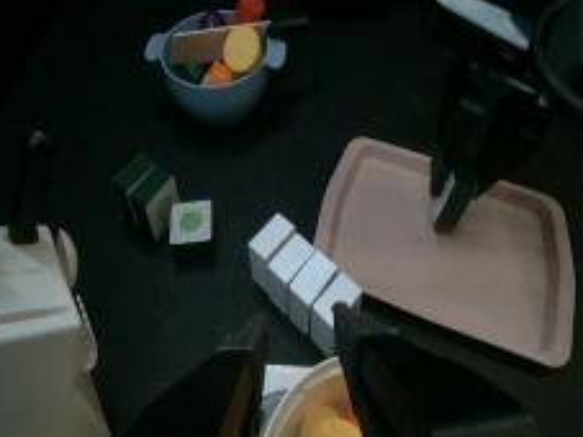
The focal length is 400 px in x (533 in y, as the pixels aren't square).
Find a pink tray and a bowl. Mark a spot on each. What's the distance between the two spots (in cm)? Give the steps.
Pink tray: at (504, 278), depth: about 38.6 cm
Bowl: at (224, 106), depth: about 44.8 cm
Offset in the image plane: about 31.4 cm
Depth offset = 44.8 - 38.6 = 6.2 cm
Total distance = sqrt(offset in the image plane^2 + depth offset^2) = sqrt(31.4^2 + 6.2^2) = 32.0 cm
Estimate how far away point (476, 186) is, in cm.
34.6
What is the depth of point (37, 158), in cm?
19.9
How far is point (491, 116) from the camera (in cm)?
27.9
